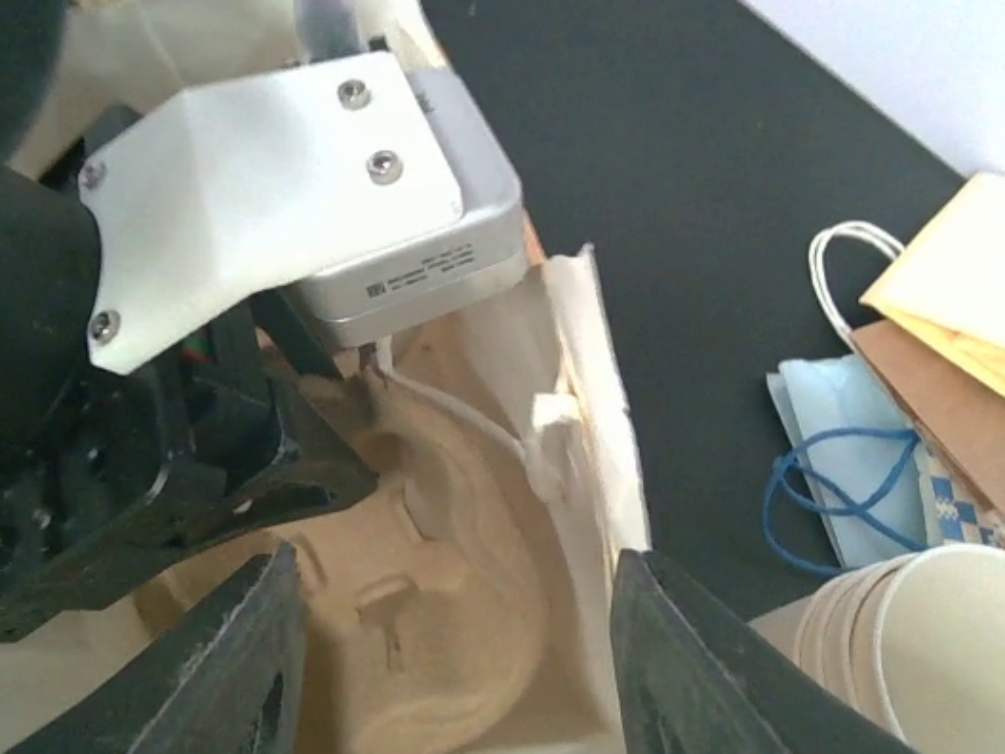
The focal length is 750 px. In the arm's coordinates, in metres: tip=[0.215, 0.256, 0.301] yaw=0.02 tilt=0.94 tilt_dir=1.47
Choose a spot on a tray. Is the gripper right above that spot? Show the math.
Tray: at (446, 614)
Where the gripper would land: (381, 662)
Offset right in the picture ≈ 0.019 m
Offset up in the picture ≈ 0.014 m
Picture right, in the arm's axes = (cos(yaw), sin(yaw)) = (cos(0.02), sin(0.02)) = (1.000, 0.020)
Picture up, in the arm's axes = (-sin(yaw), cos(yaw)) = (-0.020, 1.000)
Move = offset right × picture right + offset up × picture up = 0.019 × (1.000, 0.020) + 0.014 × (-0.020, 1.000) = (0.019, 0.014) m
Goal = tip + move = (0.215, 0.256) + (0.019, 0.014) = (0.234, 0.270) m
Distance to move = √(0.019² + 0.014²) = 0.024 m
Lined up (within 0.02 m)? 0.024 ≥ 0.02, so no
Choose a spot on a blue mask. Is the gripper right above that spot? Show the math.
Blue mask: at (844, 457)
Where the gripper would land: (381, 662)
Offset right in the picture ≈ 0.264 m
Offset up in the picture ≈ 0.113 m
Picture right, in the arm's axes = (cos(yaw), sin(yaw)) = (cos(0.02), sin(0.02)) = (1.000, 0.020)
Picture up, in the arm's axes = (-sin(yaw), cos(yaw)) = (-0.020, 1.000)
Move = offset right × picture right + offset up × picture up = 0.264 × (1.000, 0.020) + 0.113 × (-0.020, 1.000) = (0.262, 0.118) m
Goal = tip + move = (0.215, 0.256) + (0.262, 0.118) = (0.477, 0.374) m
Distance to move = √(0.262² + 0.118²) = 0.287 m
Lined up (within 0.02 m)? 0.287 ≥ 0.02, so no
